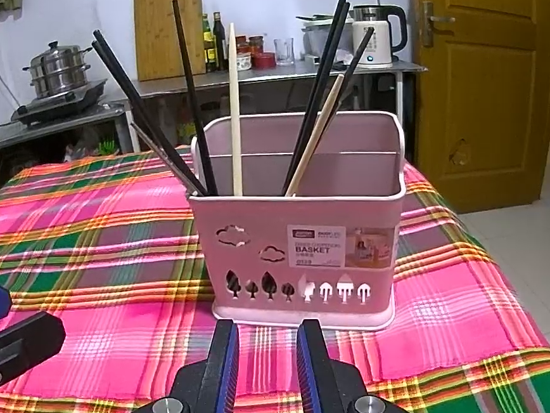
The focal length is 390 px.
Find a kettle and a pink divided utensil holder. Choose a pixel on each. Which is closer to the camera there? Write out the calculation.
Kettle: pixel (367, 16), depth ~ 119.3 cm
Pink divided utensil holder: pixel (314, 253), depth ~ 25.9 cm
Comparison: 25.9 < 119.3
Closer to the camera: pink divided utensil holder
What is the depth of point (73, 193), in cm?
58.1
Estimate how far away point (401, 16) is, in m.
1.178
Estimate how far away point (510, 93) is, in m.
1.427
